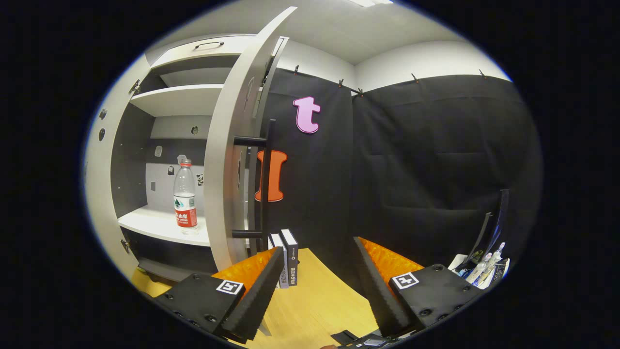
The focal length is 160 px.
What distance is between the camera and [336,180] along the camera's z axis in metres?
1.06

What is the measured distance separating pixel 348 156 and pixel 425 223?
0.76m

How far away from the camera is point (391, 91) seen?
35.82 inches

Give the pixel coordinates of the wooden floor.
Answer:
[315, 300]

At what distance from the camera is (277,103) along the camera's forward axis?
2.820 ft

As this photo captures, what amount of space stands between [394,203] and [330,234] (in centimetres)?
51.6

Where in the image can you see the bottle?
(185, 196)

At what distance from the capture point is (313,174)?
38.78 inches

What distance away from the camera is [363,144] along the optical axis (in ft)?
3.62

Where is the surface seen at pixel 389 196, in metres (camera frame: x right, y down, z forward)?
(0.522, 0.134, 0.918)

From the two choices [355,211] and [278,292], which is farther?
[355,211]

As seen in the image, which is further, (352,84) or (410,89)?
(352,84)

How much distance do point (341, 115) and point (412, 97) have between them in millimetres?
592

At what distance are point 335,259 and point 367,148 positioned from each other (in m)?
1.02

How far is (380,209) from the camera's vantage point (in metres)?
0.95

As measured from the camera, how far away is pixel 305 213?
0.97 meters

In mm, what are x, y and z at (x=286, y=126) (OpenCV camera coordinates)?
(-146, -364, 897)

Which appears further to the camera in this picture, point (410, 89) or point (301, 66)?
point (301, 66)

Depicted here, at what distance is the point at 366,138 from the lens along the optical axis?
3.554 feet
